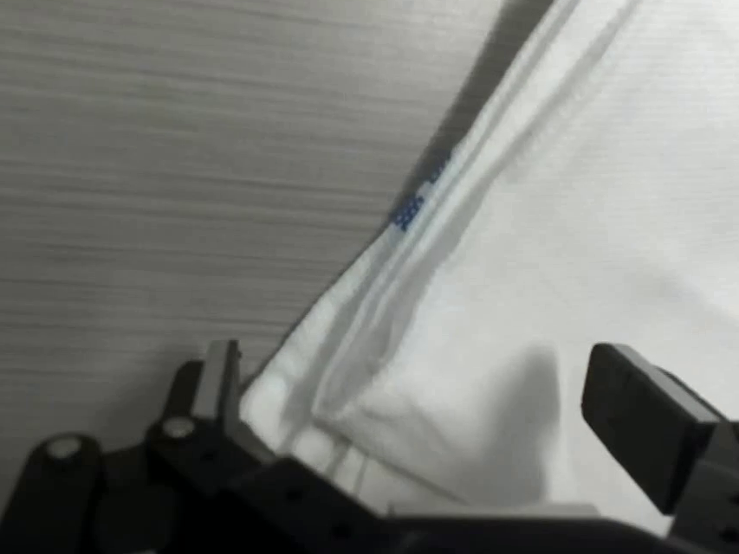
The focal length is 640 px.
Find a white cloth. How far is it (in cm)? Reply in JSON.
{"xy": [630, 216], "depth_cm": 16.5}
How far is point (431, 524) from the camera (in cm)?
9.6
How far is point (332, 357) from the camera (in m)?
0.173
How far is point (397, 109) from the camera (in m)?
0.166
